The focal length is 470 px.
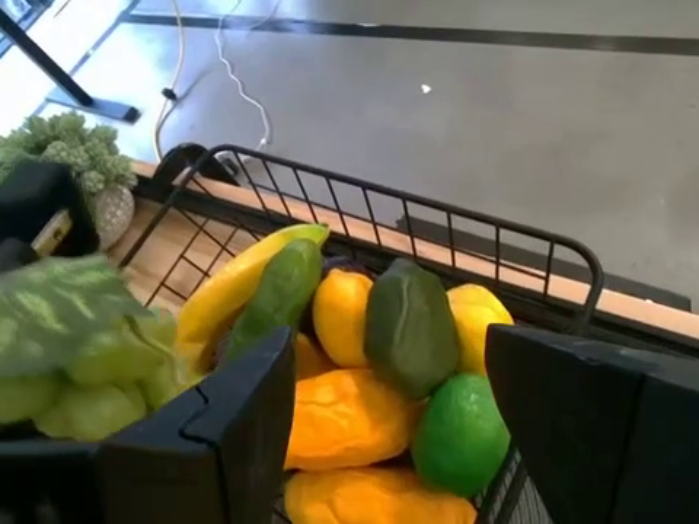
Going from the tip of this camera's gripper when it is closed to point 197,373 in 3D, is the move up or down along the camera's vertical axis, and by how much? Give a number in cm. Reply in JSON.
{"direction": "down", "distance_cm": 6.2}

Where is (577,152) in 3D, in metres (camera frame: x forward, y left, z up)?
(1.385, -0.673, 0.325)

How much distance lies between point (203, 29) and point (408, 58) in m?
1.222

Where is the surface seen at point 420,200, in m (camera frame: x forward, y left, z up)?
(0.274, -0.041, 0.036)

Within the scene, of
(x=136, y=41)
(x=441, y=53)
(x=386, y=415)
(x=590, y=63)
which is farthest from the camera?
(x=136, y=41)

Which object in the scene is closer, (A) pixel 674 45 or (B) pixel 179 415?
(B) pixel 179 415

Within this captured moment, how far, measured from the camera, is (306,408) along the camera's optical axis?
0.264m

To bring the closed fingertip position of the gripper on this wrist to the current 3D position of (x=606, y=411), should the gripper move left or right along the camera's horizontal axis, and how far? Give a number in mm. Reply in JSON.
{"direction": "right", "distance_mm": 25}

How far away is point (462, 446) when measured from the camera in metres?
0.235

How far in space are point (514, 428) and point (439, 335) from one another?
16.9 cm

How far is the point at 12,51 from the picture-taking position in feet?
9.529

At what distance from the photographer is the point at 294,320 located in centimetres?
30.3

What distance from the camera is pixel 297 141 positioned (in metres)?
1.788

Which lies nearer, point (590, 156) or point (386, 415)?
point (386, 415)

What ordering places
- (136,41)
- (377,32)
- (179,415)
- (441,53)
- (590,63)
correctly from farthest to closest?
(136,41) > (377,32) > (441,53) > (590,63) > (179,415)

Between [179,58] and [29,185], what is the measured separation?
2.430 meters

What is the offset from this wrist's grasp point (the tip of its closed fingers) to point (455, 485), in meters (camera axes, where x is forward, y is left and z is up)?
(0.131, -0.043, -0.095)

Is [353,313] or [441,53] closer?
[353,313]

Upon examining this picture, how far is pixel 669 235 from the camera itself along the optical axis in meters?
1.184

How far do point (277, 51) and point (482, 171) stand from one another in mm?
1193

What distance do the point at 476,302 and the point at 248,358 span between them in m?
0.220

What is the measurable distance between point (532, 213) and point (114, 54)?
2.444m

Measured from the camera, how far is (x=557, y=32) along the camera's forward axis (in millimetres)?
1642

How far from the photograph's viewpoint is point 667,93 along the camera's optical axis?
1.385m

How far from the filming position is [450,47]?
5.811ft

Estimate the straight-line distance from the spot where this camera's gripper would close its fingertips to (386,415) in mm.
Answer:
167

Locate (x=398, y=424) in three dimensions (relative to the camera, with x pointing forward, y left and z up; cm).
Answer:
(26.2, -2.7, -9.0)
